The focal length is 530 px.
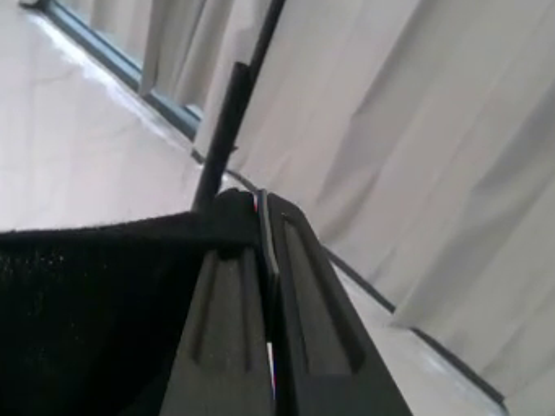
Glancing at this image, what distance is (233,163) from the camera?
6.608ft

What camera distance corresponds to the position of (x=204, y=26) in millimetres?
1914

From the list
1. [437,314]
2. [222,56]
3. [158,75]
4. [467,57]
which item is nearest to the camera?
[467,57]

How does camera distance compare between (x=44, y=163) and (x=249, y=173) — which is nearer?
(x=44, y=163)

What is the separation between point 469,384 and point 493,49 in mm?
916

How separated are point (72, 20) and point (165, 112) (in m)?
0.83

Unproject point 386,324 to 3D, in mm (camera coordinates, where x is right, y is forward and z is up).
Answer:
(324, 1647, -355)

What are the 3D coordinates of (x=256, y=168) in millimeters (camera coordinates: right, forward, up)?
(-87, 1982, 149)

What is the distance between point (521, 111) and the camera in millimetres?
1378

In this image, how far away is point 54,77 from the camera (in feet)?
6.98

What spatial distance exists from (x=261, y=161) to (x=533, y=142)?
35.54 inches

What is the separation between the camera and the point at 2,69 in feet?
6.65

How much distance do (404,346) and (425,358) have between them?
67 millimetres

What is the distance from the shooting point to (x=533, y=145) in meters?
1.38

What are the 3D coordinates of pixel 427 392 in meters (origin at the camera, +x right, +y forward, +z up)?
(0.405, 1.489, -0.508)

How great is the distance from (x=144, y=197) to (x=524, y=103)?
112.0 cm

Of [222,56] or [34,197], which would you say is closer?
[34,197]

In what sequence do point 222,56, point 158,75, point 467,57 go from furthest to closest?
point 158,75
point 222,56
point 467,57

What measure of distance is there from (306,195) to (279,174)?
179 millimetres

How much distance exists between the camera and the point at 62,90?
6.778ft

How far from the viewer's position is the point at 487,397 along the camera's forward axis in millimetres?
1546

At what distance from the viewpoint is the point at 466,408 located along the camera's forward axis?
1.49m

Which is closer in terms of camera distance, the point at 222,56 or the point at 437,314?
the point at 437,314
